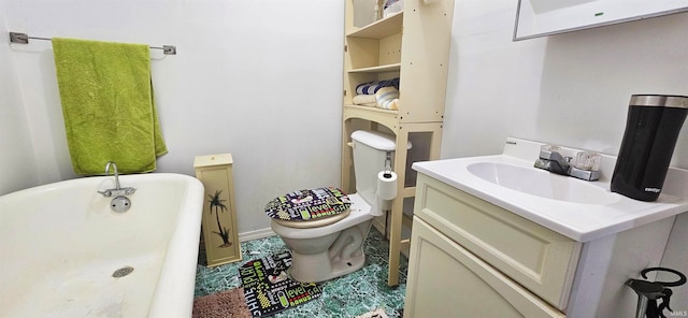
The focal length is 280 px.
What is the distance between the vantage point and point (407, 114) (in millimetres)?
1354

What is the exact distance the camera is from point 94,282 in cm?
131

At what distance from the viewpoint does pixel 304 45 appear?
1.86 m

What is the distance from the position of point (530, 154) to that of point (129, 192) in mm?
1863

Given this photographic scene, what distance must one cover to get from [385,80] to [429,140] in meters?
0.52

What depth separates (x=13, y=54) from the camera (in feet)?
4.36

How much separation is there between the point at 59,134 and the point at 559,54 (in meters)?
2.31

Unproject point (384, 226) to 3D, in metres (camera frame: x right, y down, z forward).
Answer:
(0.30, 0.50, 2.10)

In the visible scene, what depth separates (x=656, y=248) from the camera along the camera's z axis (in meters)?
0.74

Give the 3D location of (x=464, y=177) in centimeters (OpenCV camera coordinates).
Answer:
(37, 6, 86)

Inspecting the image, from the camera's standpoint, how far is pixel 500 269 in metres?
0.74

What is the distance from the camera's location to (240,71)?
1.75m

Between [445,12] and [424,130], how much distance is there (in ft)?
1.85

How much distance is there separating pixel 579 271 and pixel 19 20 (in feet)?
7.51

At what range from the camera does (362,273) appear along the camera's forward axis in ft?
5.45

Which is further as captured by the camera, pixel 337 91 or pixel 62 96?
pixel 337 91

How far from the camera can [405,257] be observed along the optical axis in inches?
71.3

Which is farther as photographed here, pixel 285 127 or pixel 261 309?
pixel 285 127

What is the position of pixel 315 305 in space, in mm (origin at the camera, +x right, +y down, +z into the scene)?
(-143, 736, 1421)

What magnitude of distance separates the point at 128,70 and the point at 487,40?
1768 millimetres

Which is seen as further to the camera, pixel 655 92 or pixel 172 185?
pixel 172 185
